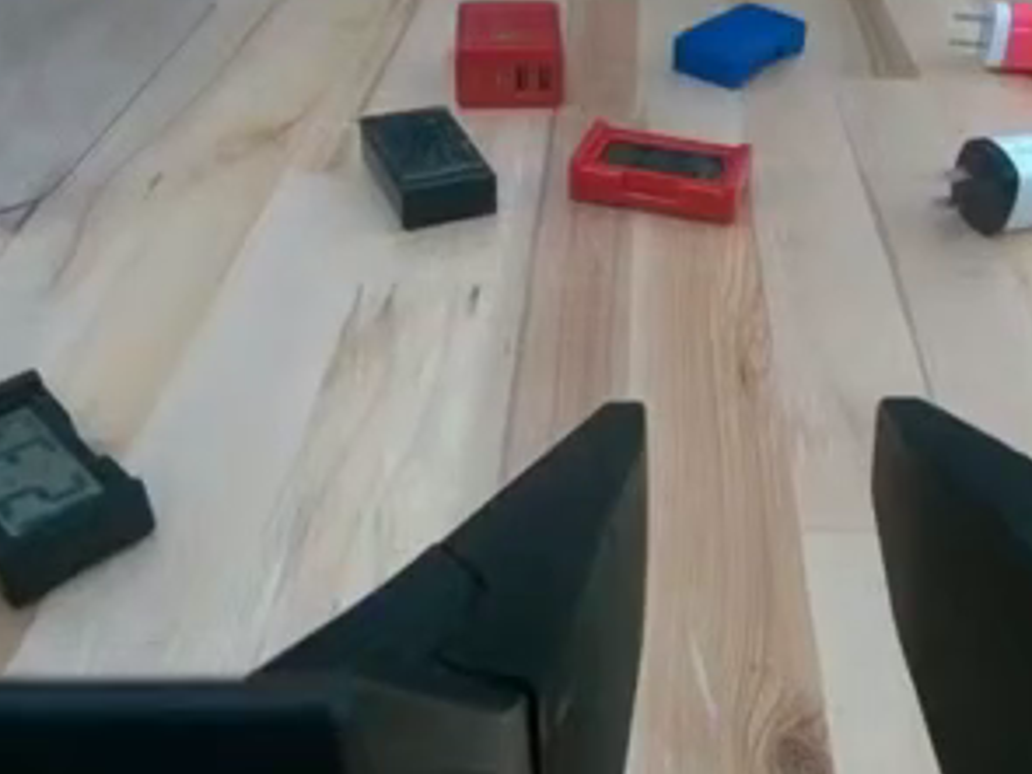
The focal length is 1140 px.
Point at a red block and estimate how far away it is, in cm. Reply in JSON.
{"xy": [505, 29], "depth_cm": 48.9}
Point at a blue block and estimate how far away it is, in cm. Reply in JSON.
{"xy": [746, 36], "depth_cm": 52.6}
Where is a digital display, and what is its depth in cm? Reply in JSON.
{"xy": [8, 453], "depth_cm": 28.2}
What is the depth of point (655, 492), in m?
0.30
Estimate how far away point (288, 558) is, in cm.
27.7
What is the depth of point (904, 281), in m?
0.39
